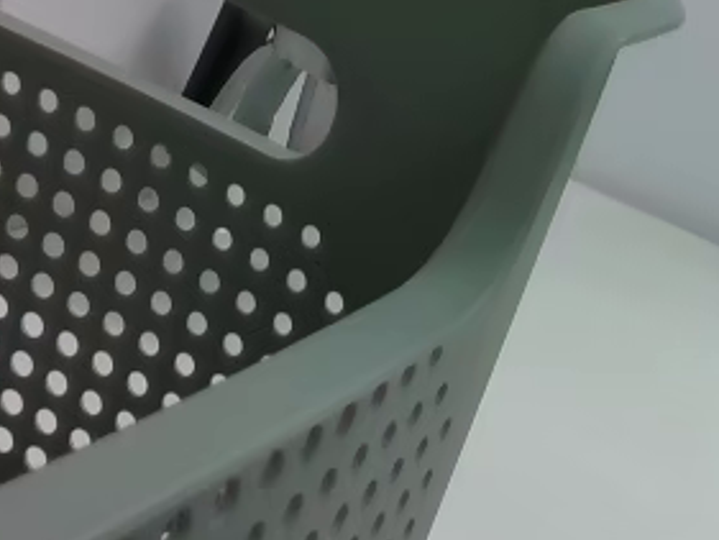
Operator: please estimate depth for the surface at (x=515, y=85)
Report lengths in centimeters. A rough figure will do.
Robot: 29 cm
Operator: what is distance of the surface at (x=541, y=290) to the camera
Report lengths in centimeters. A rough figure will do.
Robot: 67 cm
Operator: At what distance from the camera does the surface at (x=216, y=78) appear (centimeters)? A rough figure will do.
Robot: 60 cm
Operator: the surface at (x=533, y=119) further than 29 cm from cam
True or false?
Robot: false
